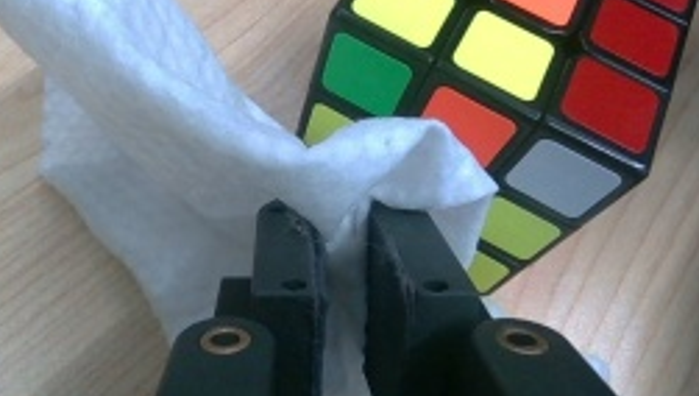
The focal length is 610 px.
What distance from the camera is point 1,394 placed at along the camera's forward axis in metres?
0.109

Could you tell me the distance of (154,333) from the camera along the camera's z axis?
0.398 ft

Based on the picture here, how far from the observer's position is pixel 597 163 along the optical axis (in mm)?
99

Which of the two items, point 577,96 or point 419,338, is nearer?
point 419,338

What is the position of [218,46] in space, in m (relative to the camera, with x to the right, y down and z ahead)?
(-0.035, -0.041, 0.162)

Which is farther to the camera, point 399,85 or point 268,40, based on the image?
point 268,40

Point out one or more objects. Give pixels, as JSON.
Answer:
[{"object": "white wipe", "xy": [148, 157]}]

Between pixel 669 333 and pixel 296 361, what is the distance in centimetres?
11.8

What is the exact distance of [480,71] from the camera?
0.332 feet

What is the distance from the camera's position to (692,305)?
0.158 m

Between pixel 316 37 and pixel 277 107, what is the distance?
0.090 feet

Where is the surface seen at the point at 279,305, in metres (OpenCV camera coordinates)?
(-0.008, 0.012, 0.068)

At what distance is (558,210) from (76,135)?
99mm

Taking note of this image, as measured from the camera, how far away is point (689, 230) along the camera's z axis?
0.169 metres

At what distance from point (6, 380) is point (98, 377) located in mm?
18

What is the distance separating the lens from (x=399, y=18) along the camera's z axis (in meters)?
0.103

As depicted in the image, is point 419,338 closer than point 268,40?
Yes

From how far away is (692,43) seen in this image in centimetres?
20.6
